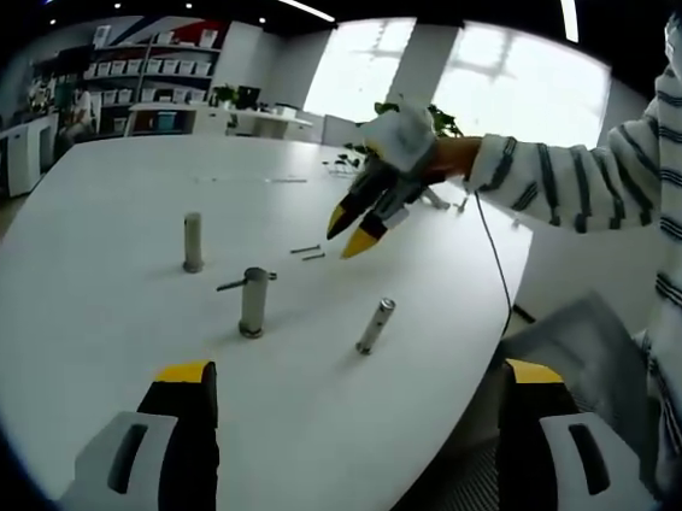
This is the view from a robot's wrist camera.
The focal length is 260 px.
| proximity winner the pins at (251, 301) vs the spot at pixel (212, 141) | pins at (251, 301) |
| the spot at pixel (230, 177) z-depth (m) | 0.53 |
| the spot at pixel (331, 330) / the pins at (251, 301) distance (m) | 0.09 |
